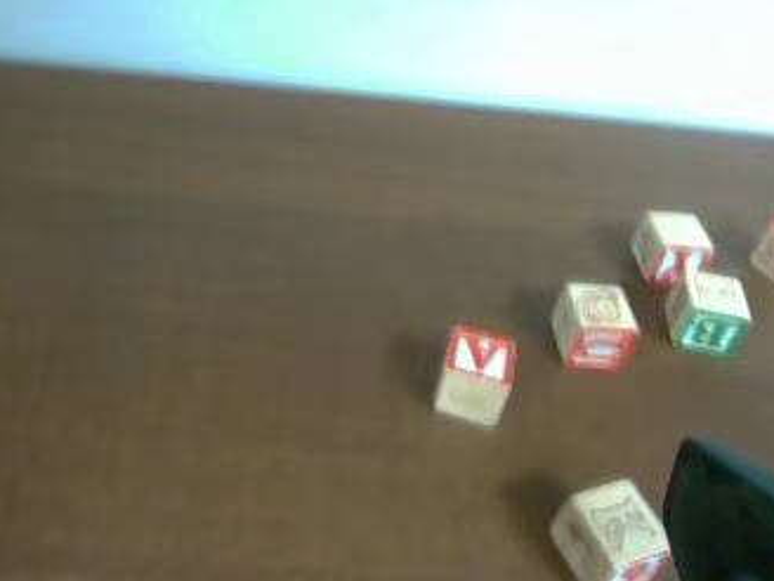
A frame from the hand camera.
**the red-faced cube at (595, 331), width**
Roughly 4.1 centimeters.

**What depth would a depth sensor at the camera report for the red-faced cube at (595, 331)?**
Looks like 38.0 centimeters.

